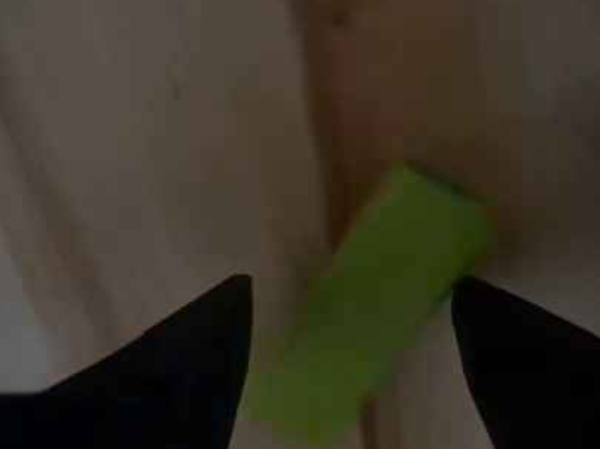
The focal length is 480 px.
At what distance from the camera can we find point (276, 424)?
0.397 feet

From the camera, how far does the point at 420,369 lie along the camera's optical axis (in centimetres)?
12.1

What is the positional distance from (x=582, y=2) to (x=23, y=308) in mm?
153

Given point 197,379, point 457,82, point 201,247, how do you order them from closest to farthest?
point 197,379 < point 457,82 < point 201,247

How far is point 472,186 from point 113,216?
85mm

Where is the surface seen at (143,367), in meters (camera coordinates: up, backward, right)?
(-0.020, -0.066, -0.021)

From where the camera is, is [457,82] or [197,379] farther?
[457,82]

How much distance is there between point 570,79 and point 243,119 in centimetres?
6.6

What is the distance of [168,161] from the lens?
11.2cm

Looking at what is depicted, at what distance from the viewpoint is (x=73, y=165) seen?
117 mm

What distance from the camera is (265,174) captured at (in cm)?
10.9

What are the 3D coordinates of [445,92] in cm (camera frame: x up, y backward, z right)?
(2.6, -9.5, 2.9)

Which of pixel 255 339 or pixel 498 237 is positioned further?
pixel 255 339

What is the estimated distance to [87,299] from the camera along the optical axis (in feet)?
0.429

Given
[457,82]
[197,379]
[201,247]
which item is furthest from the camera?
[201,247]

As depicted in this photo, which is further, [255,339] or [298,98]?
[255,339]

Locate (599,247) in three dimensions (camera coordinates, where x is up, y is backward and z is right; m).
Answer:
(-0.005, -0.101, 0.064)

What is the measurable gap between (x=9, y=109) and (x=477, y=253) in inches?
4.46

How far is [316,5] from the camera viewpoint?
3.68 inches

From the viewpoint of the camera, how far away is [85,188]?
0.118 m

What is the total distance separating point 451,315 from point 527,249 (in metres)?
0.023

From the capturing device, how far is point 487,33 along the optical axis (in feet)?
0.296

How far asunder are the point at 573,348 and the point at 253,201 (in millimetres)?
70
